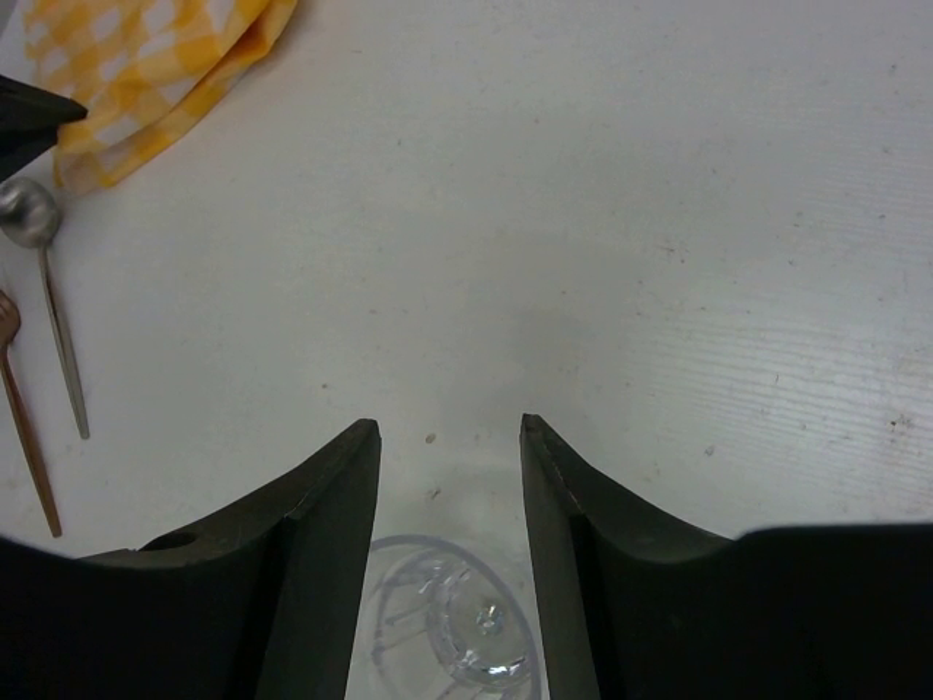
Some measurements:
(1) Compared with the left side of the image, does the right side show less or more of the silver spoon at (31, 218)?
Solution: less
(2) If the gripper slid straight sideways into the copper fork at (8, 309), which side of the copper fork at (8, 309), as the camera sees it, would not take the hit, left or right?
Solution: left
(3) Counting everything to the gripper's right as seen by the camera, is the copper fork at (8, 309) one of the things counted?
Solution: no
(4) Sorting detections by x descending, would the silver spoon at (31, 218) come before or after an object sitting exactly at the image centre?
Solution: after
